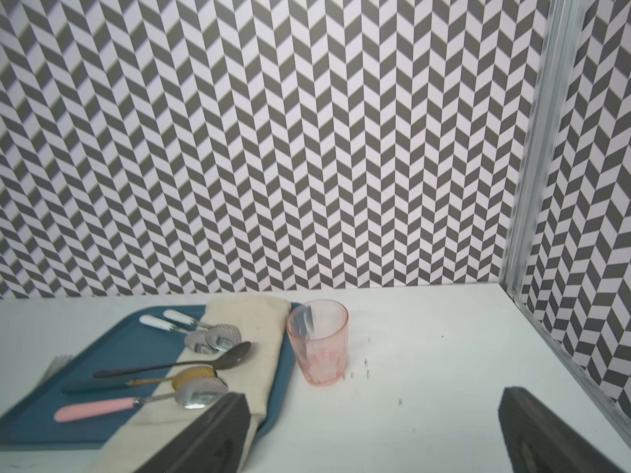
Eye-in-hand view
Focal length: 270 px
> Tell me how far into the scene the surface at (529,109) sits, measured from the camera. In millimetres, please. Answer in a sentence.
The surface at (529,109) has a depth from the camera of 398 millimeters.
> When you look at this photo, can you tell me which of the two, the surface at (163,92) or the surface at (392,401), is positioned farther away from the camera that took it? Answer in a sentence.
Of the pair the surface at (163,92) and the surface at (392,401), the one farther out is the surface at (163,92).
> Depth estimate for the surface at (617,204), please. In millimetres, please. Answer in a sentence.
The camera sees the surface at (617,204) at a depth of 285 millimeters.
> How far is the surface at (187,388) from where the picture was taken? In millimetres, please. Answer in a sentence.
From the viewpoint of this photo, the surface at (187,388) is 324 millimeters away.
